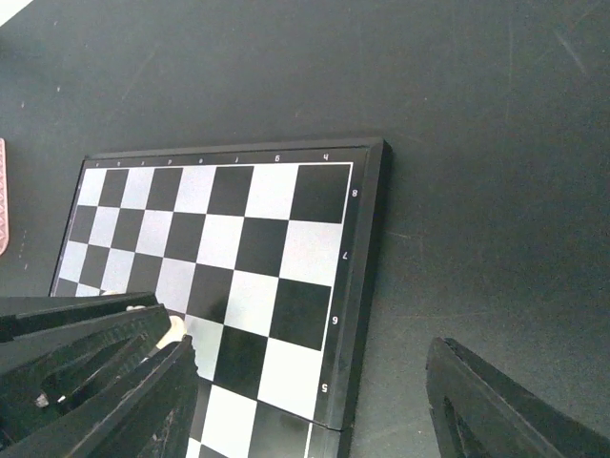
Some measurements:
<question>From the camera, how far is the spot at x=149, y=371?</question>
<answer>Somewhere near 2.9 in.</answer>
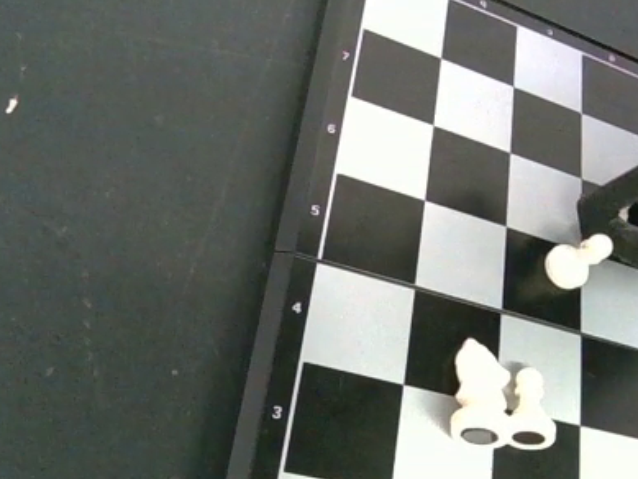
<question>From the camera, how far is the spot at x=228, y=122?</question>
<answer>Somewhere near 9.0 in.</answer>
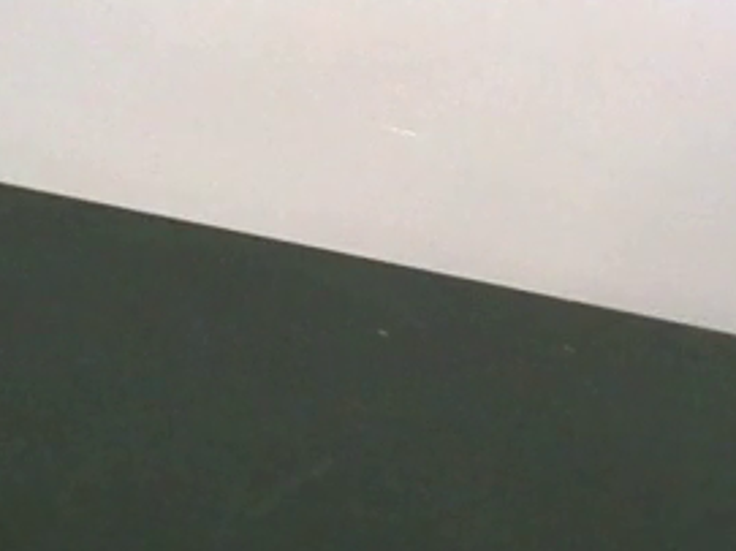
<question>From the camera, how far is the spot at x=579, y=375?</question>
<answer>Somewhere near 27.3 in.</answer>
